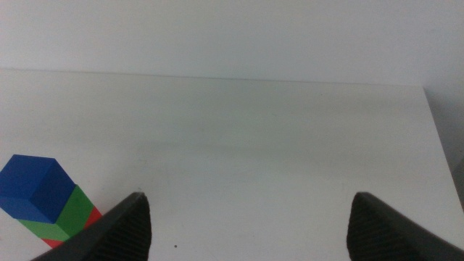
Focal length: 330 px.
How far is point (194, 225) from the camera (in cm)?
45.3
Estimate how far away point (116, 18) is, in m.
0.61
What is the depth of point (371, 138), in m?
0.54
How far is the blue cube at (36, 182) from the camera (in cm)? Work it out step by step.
Real span ≈ 6.8 cm
Edge pixels: (32, 220), (40, 157)
Span in pixels = √((40 - 32)² + (220 - 157)²) = 64 px
Depth = focal length · real span / span in pixels = 330 · 6.8 / 64 = 35.1 cm
